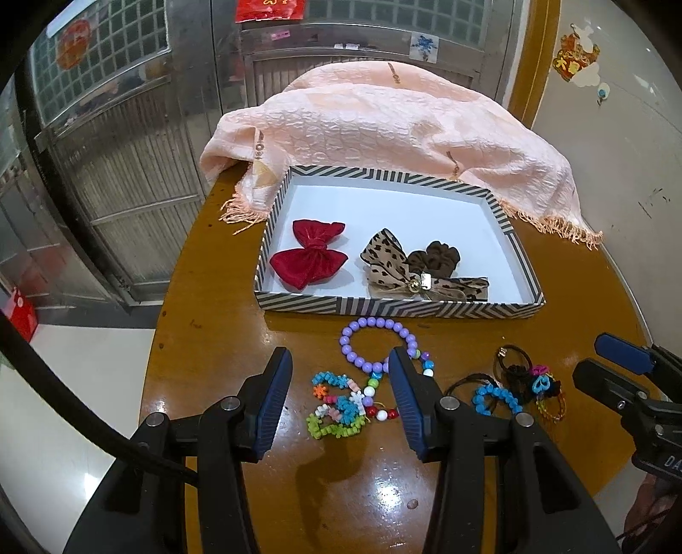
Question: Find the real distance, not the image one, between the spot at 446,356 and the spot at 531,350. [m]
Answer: Roughly 0.122 m

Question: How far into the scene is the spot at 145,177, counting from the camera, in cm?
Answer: Roughly 64.7 cm

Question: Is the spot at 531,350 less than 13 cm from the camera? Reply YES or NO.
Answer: NO

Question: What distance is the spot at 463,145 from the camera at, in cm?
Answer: Roughly 38.5 cm

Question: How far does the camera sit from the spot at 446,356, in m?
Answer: Roughly 0.245 m

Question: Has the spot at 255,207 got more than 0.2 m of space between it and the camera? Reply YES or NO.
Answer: YES

